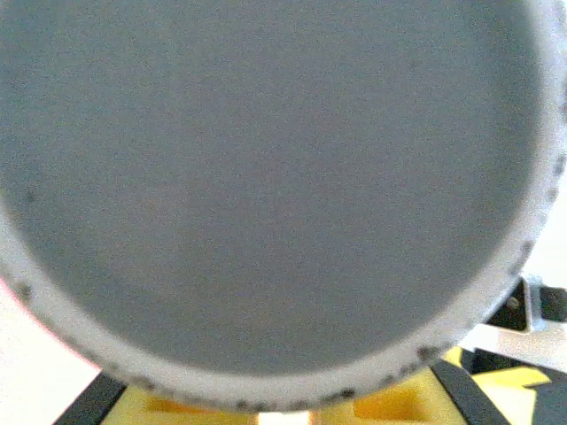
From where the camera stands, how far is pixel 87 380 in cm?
29.6

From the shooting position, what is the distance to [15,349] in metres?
0.258

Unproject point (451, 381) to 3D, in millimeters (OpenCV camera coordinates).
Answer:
(28, 29, 58)

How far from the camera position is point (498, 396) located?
17.9cm

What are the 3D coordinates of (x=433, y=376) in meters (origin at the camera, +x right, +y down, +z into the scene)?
(0.026, 0.028, 0.058)

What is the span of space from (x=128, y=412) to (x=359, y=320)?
0.117 feet

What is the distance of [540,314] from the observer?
233 millimetres

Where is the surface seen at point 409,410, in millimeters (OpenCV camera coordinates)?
(19, 30, 51)

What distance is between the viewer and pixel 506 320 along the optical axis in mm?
248

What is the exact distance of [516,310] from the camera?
0.242 m

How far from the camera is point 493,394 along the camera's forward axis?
180mm

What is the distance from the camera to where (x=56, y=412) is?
27.2cm

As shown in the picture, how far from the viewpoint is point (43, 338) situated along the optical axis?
275 millimetres
